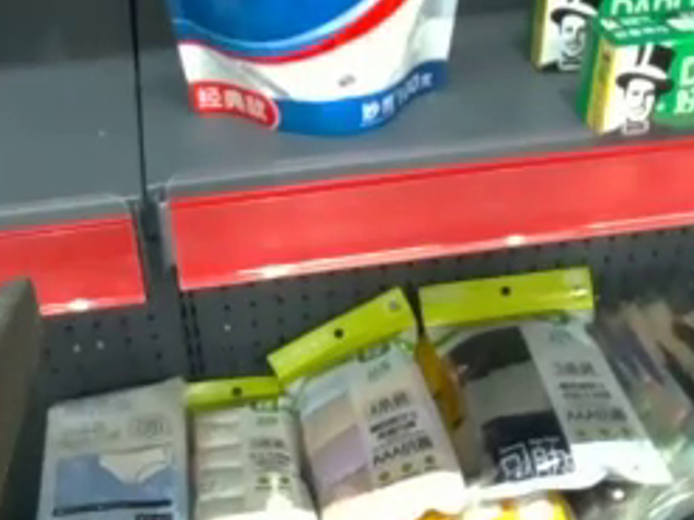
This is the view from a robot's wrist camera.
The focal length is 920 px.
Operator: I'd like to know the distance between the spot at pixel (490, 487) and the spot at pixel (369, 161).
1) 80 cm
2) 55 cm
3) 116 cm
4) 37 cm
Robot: 4
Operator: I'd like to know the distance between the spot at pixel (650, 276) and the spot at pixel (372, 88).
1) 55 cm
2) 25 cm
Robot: 1
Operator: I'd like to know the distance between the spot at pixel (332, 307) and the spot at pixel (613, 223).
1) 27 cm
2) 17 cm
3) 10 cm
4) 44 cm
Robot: 4
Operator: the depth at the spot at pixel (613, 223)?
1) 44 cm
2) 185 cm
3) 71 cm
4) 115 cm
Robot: 1
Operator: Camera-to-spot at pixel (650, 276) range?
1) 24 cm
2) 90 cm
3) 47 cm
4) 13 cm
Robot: 2
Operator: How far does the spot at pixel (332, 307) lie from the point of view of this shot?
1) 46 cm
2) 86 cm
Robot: 2
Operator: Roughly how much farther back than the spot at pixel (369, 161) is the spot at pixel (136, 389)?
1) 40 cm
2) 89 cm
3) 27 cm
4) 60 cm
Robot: 1
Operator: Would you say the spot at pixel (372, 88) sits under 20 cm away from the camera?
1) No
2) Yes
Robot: 1
